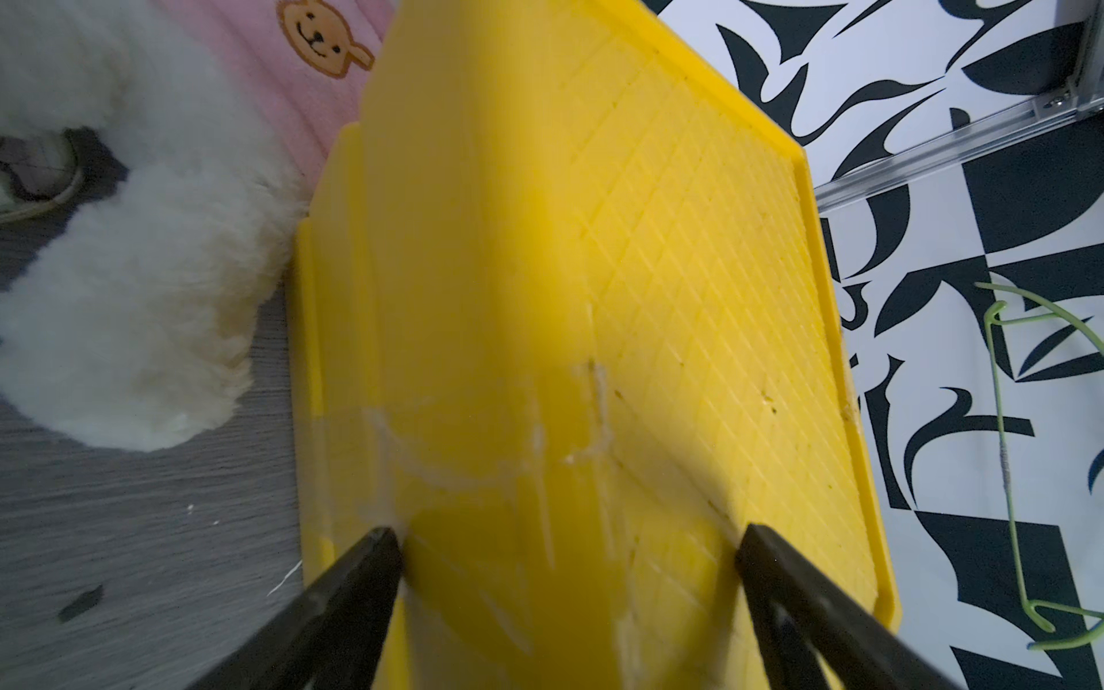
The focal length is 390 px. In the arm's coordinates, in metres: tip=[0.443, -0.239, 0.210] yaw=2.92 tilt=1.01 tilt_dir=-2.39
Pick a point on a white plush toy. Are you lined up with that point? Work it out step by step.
White plush toy: at (128, 314)
Spot straight below the gripper: (562, 549)
Error right in the image ≈ -0.099 m
Error up in the image ≈ 0.066 m
Image right, in the arm's axes = (cos(yaw), sin(yaw)) = (cos(2.92), sin(2.92)) = (-0.976, 0.220)
Image up, in the arm's axes = (-sin(yaw), cos(yaw)) = (-0.220, -0.976)
Move = error right × image right + error up × image up = -0.099 × (-0.976, 0.220) + 0.066 × (-0.220, -0.976) = (0.082, -0.086) m
New position = tip + move = (0.443, -0.239) + (0.082, -0.086) = (0.525, -0.325) m
Distance to move = √(0.082² + (-0.086)²) = 0.119 m
Lined up (within 0.02 m)? 0.119 ≥ 0.02, so no
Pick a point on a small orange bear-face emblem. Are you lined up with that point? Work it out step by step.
Small orange bear-face emblem: at (316, 27)
Spot straight below the gripper: (562, 549)
Error right in the image ≈ -0.068 m
Error up in the image ≈ 0.201 m
Image right, in the arm's axes = (cos(yaw), sin(yaw)) = (cos(2.92), sin(2.92)) = (-0.976, 0.220)
Image up, in the arm's axes = (-sin(yaw), cos(yaw)) = (-0.220, -0.976)
Move = error right × image right + error up × image up = -0.068 × (-0.976, 0.220) + 0.201 × (-0.220, -0.976) = (0.022, -0.211) m
New position = tip + move = (0.443, -0.239) + (0.022, -0.211) = (0.465, -0.450) m
Distance to move = √(0.022² + (-0.211)²) = 0.212 m
Lined up (within 0.02 m)? 0.212 ≥ 0.02, so no
